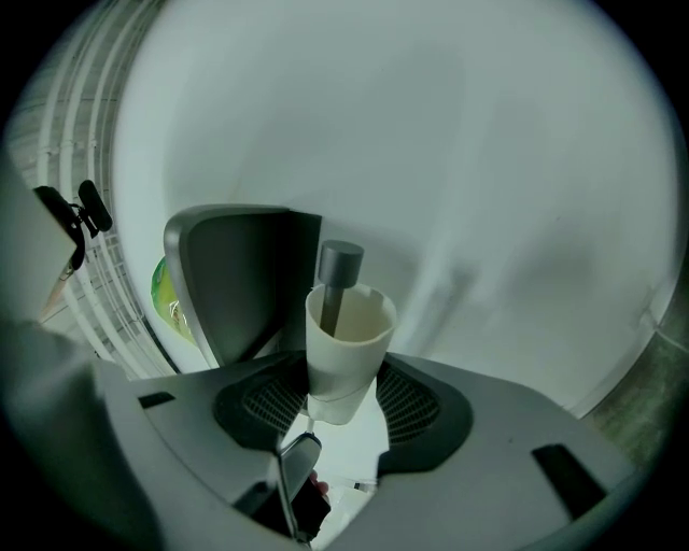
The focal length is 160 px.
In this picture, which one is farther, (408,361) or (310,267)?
(310,267)

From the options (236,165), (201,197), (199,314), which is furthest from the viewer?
(201,197)

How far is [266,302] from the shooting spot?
14.4 cm

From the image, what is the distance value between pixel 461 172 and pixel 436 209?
0.104ft

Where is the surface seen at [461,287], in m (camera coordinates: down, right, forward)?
(0.014, 0.097, 0.116)

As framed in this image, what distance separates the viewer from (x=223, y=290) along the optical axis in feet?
0.288

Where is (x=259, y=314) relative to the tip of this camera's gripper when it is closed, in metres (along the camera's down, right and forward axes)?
(-0.013, -0.068, 0.029)

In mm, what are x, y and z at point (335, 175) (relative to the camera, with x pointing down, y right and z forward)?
(-71, -5, 112)

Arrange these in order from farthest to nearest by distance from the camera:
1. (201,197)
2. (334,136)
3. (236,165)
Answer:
(201,197) → (236,165) → (334,136)

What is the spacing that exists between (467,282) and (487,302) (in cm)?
3.1

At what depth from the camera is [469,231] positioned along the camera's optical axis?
0.099m

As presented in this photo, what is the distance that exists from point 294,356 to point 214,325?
0.178 ft

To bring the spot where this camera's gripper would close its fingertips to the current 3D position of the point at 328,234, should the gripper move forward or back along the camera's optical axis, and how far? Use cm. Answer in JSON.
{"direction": "forward", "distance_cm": 2.5}

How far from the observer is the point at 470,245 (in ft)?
0.336

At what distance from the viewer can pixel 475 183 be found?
8.6 cm

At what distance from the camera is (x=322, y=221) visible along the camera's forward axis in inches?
5.05

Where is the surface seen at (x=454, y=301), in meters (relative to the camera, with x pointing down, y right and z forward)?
(0.027, 0.096, 0.121)

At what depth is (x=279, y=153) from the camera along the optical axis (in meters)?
0.113

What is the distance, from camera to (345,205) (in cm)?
11.9

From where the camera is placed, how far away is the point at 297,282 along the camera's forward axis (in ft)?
0.501

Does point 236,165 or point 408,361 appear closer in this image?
point 408,361

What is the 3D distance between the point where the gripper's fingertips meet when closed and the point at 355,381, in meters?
0.039

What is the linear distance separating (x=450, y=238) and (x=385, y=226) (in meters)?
0.049

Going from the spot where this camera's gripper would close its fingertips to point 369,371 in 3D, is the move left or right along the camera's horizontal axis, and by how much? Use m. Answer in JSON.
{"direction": "right", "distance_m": 0.020}

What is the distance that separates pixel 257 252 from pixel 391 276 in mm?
108

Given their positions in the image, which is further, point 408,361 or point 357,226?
point 357,226
